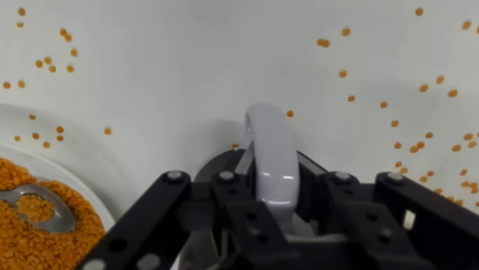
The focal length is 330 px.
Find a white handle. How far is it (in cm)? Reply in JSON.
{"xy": [268, 133], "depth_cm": 14.9}
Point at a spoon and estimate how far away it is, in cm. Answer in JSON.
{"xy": [60, 224], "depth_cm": 23.2}
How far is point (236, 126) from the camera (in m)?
0.217
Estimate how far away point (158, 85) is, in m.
0.210
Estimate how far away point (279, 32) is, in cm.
19.8
